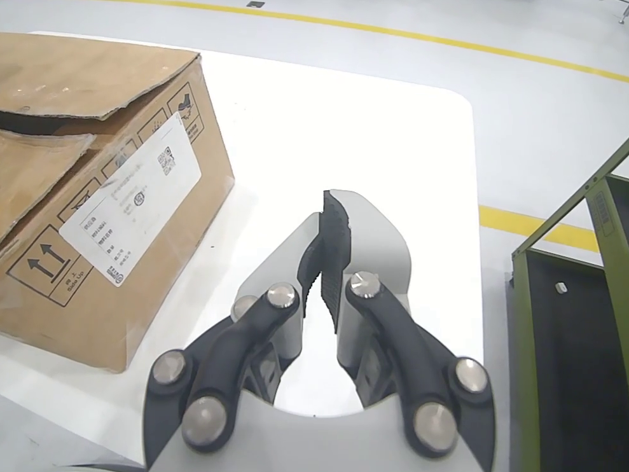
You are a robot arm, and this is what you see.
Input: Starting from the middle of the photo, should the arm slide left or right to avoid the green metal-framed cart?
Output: left
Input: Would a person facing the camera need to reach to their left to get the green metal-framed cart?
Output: yes
